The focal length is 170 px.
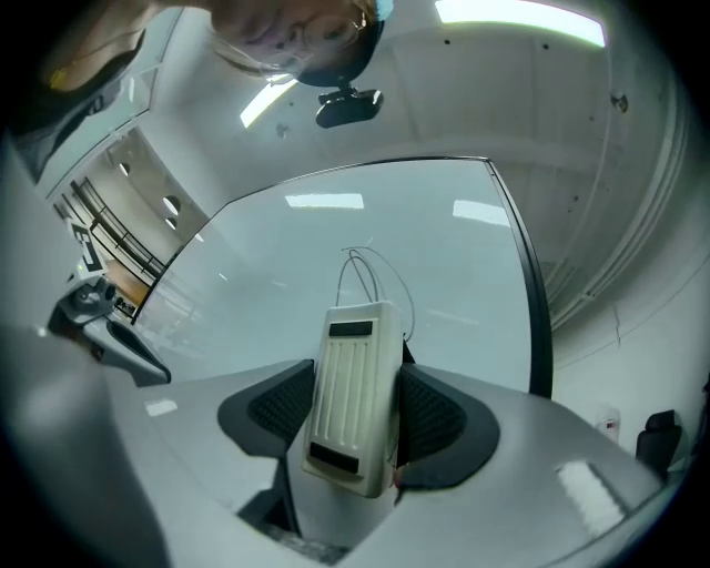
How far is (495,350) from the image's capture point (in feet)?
0.318

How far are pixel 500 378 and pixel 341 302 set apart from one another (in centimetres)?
14.7

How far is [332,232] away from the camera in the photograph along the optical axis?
245 millimetres

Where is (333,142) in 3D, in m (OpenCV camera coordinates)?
(-0.355, -2.071, 2.064)

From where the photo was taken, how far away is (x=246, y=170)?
1.987 metres

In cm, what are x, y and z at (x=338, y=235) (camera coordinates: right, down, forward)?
(-2.6, -6.6, 23.5)

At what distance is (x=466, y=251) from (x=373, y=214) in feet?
0.470

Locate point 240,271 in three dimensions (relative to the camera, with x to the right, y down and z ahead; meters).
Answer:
(-0.212, -0.018, 0.268)

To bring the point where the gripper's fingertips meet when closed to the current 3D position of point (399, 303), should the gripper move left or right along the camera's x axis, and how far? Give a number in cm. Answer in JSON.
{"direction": "right", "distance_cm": 4.5}

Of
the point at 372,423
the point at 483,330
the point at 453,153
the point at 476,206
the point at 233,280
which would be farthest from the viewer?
the point at 453,153

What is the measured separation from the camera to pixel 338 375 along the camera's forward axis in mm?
89

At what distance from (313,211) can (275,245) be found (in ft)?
0.338

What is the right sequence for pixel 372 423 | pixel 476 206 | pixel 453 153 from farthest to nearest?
pixel 453 153 > pixel 476 206 > pixel 372 423

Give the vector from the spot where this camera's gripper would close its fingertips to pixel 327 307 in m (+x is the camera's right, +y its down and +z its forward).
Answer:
(-0.022, -0.027, 0.058)

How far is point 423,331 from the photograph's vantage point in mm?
124

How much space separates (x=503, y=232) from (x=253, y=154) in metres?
2.924

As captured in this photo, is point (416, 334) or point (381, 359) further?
point (416, 334)

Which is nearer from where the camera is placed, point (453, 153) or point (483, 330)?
point (483, 330)

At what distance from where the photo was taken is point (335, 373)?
9.0 cm

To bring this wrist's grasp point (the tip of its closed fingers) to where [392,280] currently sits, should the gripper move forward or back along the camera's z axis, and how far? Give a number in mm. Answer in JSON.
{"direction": "forward", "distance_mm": 55}

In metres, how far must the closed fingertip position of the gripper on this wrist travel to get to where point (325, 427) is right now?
0.044

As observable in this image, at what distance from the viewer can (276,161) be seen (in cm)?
200.8

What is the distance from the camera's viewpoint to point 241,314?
0.197 metres

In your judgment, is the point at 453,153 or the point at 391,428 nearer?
the point at 391,428

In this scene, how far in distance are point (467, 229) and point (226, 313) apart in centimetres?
34.3

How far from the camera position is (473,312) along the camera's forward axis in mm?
119

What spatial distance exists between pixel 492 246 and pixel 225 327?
343 millimetres
